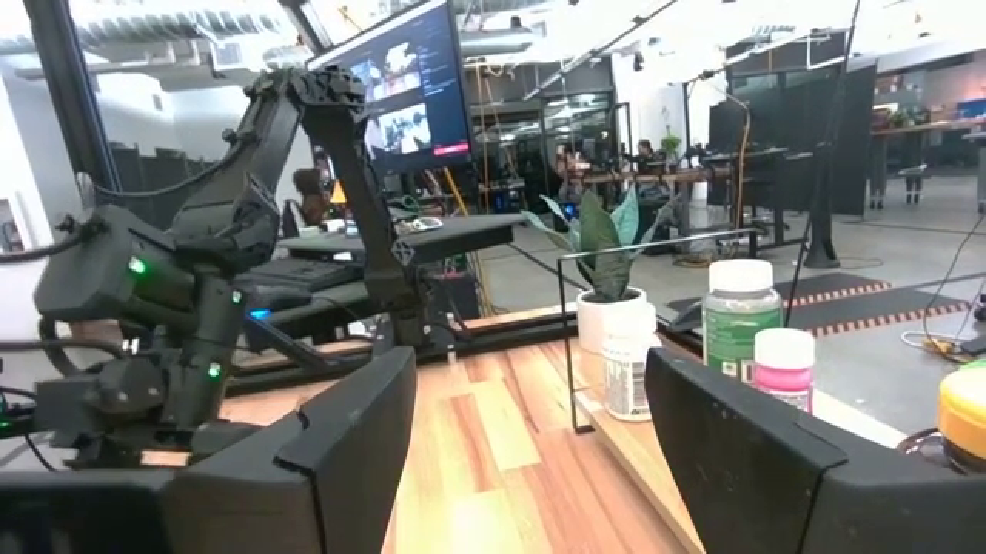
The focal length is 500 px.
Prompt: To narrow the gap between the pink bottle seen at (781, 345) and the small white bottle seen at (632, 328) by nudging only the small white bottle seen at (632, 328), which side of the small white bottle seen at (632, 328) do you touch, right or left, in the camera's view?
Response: left

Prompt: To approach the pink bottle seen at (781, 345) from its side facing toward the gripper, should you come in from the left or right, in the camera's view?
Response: left

